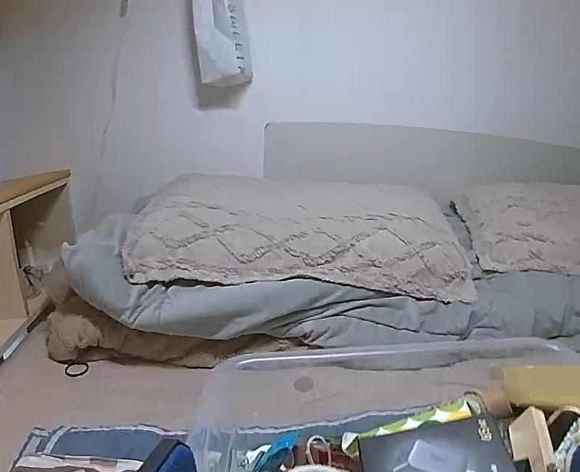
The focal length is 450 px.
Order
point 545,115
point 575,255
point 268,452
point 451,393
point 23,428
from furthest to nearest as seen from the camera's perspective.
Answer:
point 545,115 > point 575,255 > point 23,428 > point 451,393 > point 268,452

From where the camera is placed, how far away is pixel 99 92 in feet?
3.686

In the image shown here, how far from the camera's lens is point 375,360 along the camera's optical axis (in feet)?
1.392

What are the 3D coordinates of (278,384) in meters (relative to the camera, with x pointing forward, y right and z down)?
(0.422, -0.014, 0.142)

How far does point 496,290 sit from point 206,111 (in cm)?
84.2

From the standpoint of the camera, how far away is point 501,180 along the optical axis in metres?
1.234

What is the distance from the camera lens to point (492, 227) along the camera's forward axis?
0.927m

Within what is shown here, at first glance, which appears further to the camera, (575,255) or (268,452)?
(575,255)

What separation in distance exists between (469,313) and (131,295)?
621 millimetres

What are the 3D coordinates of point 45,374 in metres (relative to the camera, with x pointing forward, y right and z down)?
(0.741, -0.479, 0.232)

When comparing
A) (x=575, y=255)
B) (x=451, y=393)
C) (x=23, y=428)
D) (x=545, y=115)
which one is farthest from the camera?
(x=545, y=115)

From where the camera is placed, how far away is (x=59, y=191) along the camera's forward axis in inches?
46.00

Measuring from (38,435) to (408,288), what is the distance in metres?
0.687

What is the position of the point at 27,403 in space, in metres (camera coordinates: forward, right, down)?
(0.646, -0.469, 0.255)

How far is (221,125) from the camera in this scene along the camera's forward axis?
1175 mm

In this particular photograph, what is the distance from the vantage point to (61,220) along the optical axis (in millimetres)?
1188

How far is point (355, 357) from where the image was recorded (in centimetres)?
42.3

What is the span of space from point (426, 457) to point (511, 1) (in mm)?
1330

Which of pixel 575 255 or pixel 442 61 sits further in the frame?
pixel 442 61

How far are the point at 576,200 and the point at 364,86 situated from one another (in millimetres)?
633

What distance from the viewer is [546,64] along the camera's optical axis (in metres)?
1.160

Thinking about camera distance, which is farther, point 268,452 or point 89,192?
point 89,192

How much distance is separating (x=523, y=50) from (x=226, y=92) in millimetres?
866
